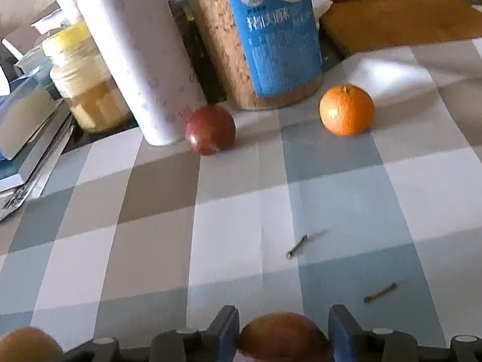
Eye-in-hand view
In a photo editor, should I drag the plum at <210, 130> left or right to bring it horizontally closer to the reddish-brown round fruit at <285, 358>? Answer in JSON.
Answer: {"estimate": "right"}
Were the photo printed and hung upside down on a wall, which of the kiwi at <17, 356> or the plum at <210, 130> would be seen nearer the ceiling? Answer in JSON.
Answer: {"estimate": "the kiwi"}
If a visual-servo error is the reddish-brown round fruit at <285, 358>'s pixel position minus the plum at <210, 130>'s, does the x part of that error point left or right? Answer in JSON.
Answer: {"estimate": "right"}
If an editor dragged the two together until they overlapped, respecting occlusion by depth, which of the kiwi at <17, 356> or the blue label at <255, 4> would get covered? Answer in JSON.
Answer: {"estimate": "the blue label"}
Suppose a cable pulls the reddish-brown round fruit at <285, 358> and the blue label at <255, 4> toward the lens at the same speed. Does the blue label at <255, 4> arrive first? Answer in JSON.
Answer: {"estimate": "no"}
